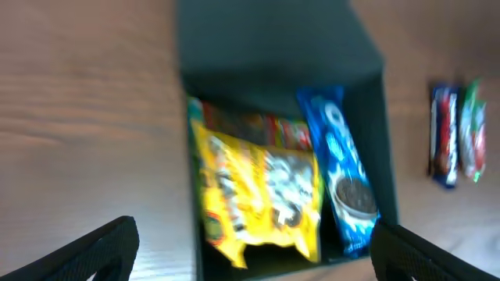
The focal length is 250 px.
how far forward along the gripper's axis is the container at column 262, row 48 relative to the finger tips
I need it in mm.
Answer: 177
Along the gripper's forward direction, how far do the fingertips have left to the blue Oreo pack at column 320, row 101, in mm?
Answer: 209
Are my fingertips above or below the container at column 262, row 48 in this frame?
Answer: below
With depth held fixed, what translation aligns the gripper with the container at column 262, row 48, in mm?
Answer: right by 10 / up by 46
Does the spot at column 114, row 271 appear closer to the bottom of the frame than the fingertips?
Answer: yes
